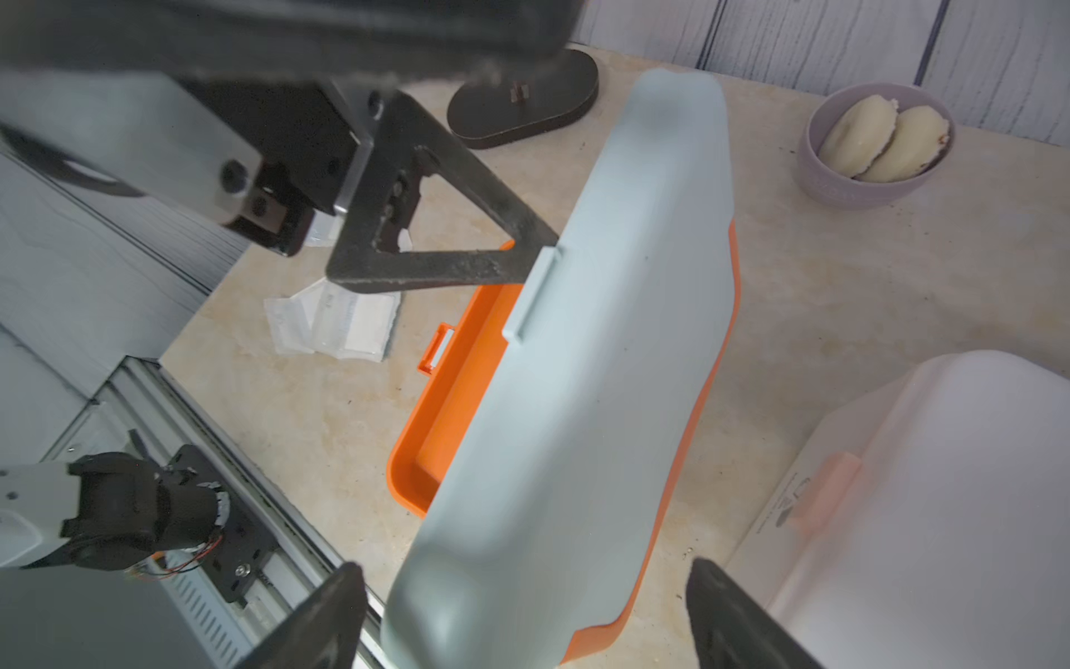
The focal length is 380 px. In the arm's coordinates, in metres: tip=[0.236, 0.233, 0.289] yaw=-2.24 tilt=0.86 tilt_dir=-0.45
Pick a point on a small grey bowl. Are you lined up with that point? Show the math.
Small grey bowl: at (837, 191)
Where the gripper would land, going straight down: (536, 562)
Gap right in the image ~ 0.232 m
Gap up in the image ~ 0.265 m
Image right, in the arm's axes = (cos(yaw), sin(yaw)) = (cos(-2.24), sin(-2.24)) = (-0.620, -0.784)
Image up, in the arm's axes = (-sin(yaw), cos(yaw)) = (0.784, -0.620)
Move = gap right * image right + gap up * image up = 0.232 * (-0.620, -0.784) + 0.265 * (0.784, -0.620) = (0.064, -0.346) m
Goal = tip + move = (0.236, 0.233) + (0.064, -0.346) = (0.300, -0.113) m
Length of the move = sqrt(0.064**2 + (-0.346)**2) = 0.352 m
Lined up (within 0.02 m)? 0.352 >= 0.02, so no
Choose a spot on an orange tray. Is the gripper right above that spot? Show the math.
Orange tray: at (458, 368)
Where the gripper would land, going straight down: (536, 562)
Gap right in the image ~ -0.103 m
Gap up in the image ~ 0.112 m
Image right, in the arm's axes = (cos(yaw), sin(yaw)) = (cos(-2.24), sin(-2.24)) = (-0.620, -0.784)
Image up, in the arm's axes = (-sin(yaw), cos(yaw)) = (0.784, -0.620)
Move = gap right * image right + gap up * image up = -0.103 * (-0.620, -0.784) + 0.112 * (0.784, -0.620) = (0.152, 0.011) m
Goal = tip + move = (0.236, 0.233) + (0.152, 0.011) = (0.388, 0.244) m
Length of the move = sqrt(0.152**2 + 0.011**2) = 0.152 m
Lined up (within 0.02 m)? 0.152 >= 0.02, so no
